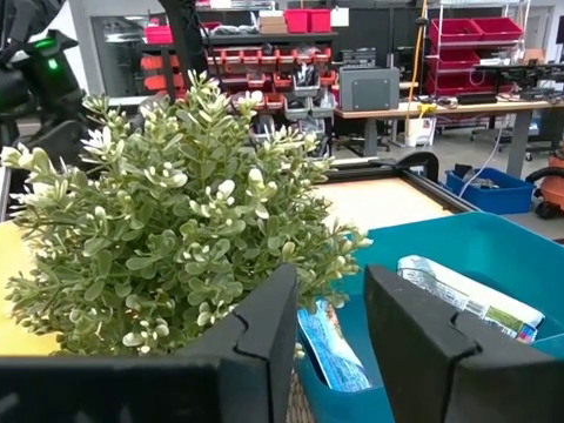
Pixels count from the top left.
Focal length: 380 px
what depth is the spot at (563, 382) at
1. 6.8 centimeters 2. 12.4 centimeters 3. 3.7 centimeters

3

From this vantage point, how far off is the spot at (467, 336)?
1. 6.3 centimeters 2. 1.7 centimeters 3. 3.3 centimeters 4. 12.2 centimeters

1

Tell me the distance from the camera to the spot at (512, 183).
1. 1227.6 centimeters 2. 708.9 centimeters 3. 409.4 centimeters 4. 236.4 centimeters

4

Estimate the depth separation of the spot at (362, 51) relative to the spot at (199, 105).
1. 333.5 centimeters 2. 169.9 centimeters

1

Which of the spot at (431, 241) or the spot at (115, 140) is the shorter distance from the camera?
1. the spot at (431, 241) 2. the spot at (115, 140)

2

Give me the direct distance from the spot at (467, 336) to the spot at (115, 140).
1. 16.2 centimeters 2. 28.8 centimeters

1

